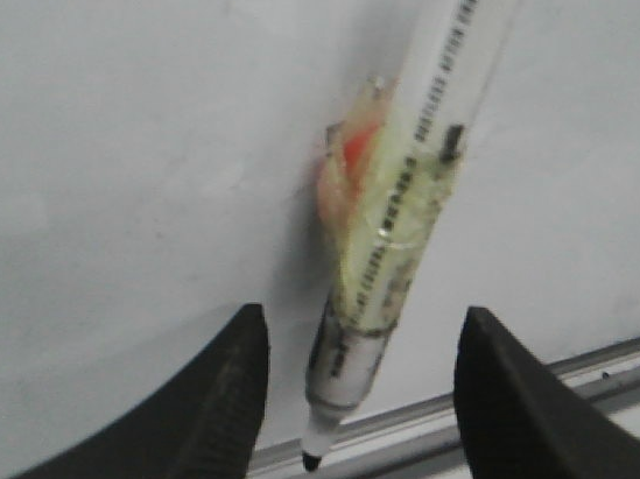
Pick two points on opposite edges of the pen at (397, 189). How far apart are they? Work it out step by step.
Real size ≈ 2.4 cm
Edge pixels: (324, 163), (442, 205)
Apparent size = √((442 - 324)² + (205 - 163)²) = 125 px
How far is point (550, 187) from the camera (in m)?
0.148
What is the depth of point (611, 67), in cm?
13.6
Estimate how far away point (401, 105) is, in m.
0.095
